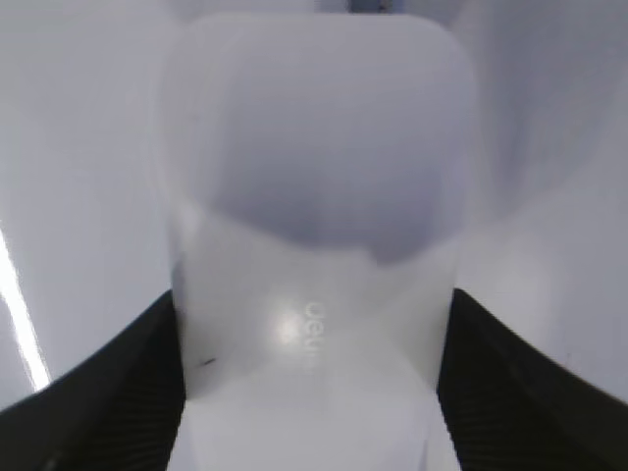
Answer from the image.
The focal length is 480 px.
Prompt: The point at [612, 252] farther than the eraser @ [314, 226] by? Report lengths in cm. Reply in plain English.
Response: Along the optical axis, the point at [612, 252] lies beyond the eraser @ [314, 226] by 9.7 centimeters.

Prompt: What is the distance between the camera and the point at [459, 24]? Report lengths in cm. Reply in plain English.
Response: The distance between the lens and the point at [459, 24] is 15.9 centimeters.

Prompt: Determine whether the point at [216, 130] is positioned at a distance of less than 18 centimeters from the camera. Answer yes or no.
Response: yes

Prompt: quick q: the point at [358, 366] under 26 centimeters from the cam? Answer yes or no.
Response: yes

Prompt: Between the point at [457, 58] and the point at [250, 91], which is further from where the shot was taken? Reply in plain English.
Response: Of the point at [250, 91] and the point at [457, 58], the one sitting further away is the point at [457, 58].

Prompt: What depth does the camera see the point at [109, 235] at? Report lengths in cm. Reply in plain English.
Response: The depth of the point at [109, 235] is 17.4 centimeters.

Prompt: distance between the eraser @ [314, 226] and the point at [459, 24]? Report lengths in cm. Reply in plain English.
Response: Measured in 3D, the distance from the eraser @ [314, 226] to the point at [459, 24] is 10.2 centimeters.

